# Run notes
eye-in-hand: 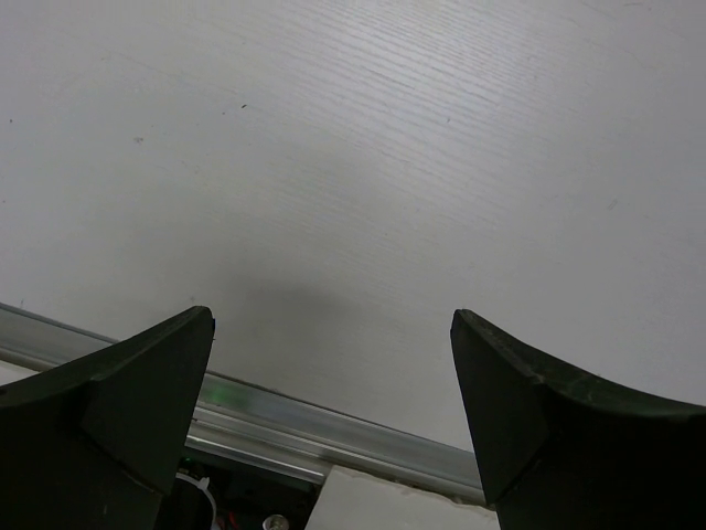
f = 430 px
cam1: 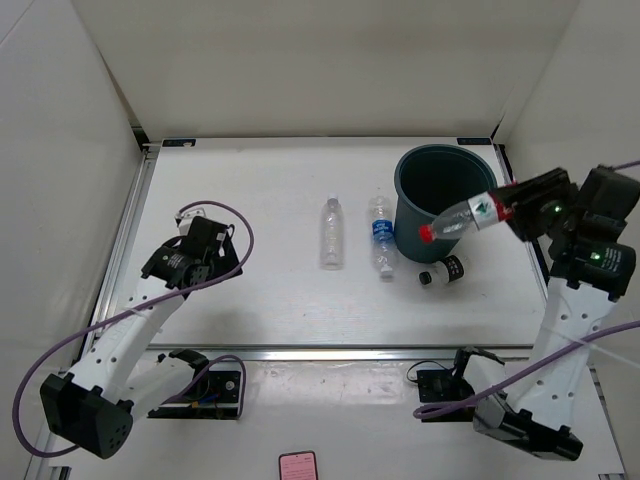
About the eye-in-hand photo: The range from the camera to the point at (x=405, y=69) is 250 millimeters.
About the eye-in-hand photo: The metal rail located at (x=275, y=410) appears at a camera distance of 308 millimeters.
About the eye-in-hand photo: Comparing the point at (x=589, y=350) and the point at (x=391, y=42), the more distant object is the point at (x=589, y=350).
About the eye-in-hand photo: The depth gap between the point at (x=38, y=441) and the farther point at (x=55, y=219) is 198 millimeters.
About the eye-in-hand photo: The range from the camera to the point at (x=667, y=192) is 274 millimeters.
